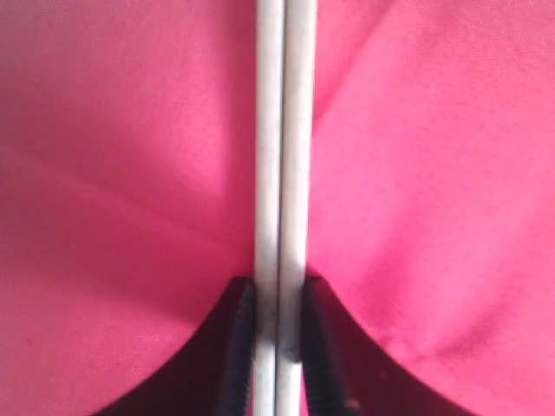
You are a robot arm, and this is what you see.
For the point at (13, 355) versus the point at (19, 21), closer to the camera is the point at (19, 21).
